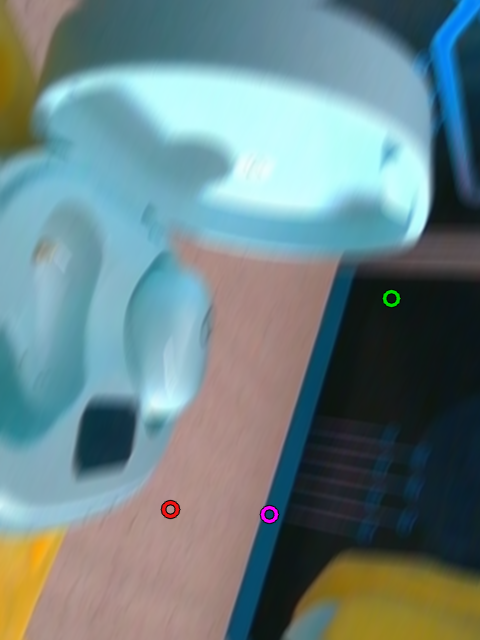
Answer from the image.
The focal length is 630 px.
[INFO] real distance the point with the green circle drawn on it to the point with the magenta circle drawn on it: 318 mm
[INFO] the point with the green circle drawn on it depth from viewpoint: 810 mm
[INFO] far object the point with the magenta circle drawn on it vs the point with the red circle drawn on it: the point with the magenta circle drawn on it
